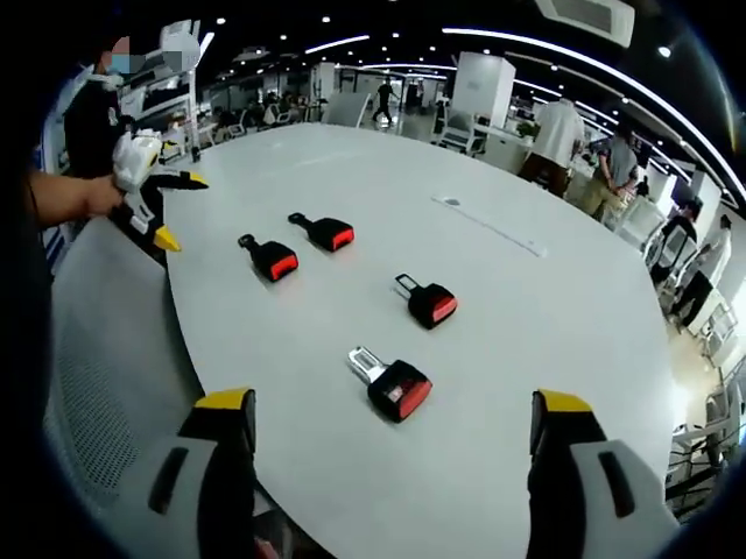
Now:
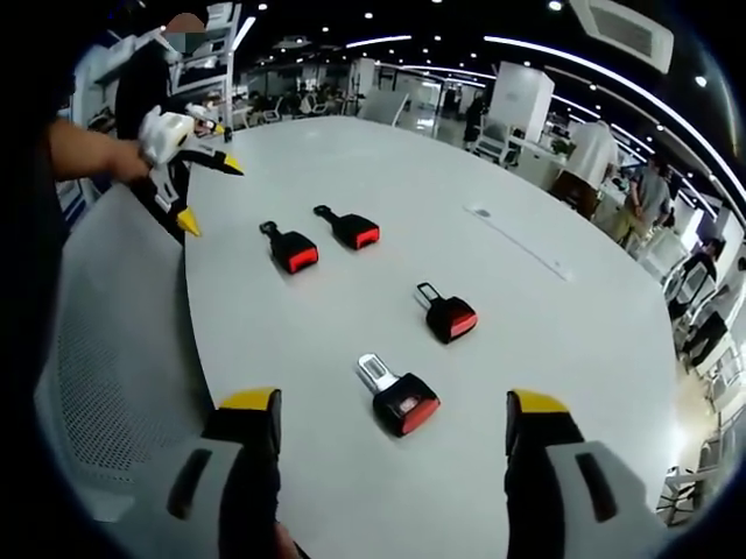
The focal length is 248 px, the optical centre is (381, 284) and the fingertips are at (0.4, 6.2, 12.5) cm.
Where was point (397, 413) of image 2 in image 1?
[392, 399]
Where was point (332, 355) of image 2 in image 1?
[321, 354]
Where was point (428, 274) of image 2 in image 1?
[404, 265]
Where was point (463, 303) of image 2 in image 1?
[442, 288]
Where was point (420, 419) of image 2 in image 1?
[414, 402]
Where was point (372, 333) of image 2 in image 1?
[358, 327]
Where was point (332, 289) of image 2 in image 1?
[314, 291]
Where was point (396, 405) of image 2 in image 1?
[390, 392]
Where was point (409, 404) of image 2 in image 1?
[402, 389]
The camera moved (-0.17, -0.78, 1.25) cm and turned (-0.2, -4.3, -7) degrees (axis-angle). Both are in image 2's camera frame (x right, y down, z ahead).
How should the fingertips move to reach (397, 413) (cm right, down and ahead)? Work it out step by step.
Same point in image 1: (392, 399)
Lens distortion: too large to triangulate
Depth by eye ≈ 18.9 cm
Right of the camera ≈ 1.4 cm
Down from the camera ≈ 10.9 cm
From the fingertips = (right, down, depth) - fingertips = (1.4, 10.9, 18.9) - (0.4, 6.2, 12.5) = (1.0, 4.7, 6.4) cm
Between the fingers? no
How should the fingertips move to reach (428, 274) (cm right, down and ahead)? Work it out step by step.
Same point in image 1: (404, 265)
Lens distortion: small
Without the rotation = (404, 265) rotated by (0.2, 4.3, 7) degrees = (425, 268)
Parallax in y = 268 - 274 = -6 px, too small to triangulate
Depth by eye ≈ 36.2 cm
Right of the camera = (x - centre x) · depth / focal length = (428 - 381) · 36.2 / 248 = 6.9 cm
Down from the camera = (y - centre y) · depth / focal length = (274 - 284) · 36.2 / 248 = -1.5 cm
From the fingertips = (right, down, depth) - fingertips = (6.9, -1.5, 36.2) - (0.4, 6.2, 12.5) = (6.5, -7.7, 23.7) cm
Between the fingers? no
